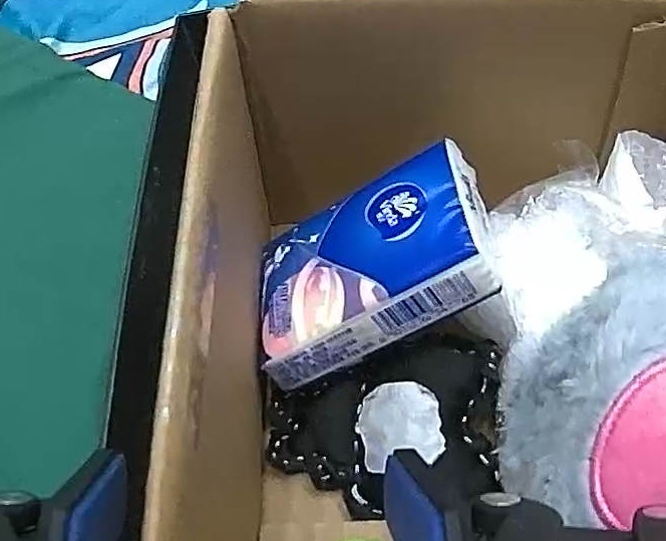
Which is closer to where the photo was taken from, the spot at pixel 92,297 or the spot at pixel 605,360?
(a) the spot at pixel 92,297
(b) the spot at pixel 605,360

(b) the spot at pixel 605,360

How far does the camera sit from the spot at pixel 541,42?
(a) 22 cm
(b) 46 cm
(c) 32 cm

(a) 22 cm

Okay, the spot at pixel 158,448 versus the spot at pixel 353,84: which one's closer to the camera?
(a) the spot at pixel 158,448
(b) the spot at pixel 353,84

(a) the spot at pixel 158,448

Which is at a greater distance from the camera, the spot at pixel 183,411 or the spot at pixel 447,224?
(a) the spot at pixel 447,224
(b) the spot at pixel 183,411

(a) the spot at pixel 447,224

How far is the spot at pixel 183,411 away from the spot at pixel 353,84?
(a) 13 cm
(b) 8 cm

(a) 13 cm

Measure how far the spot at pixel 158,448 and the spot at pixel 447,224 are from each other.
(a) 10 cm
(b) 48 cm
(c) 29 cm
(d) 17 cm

(a) 10 cm

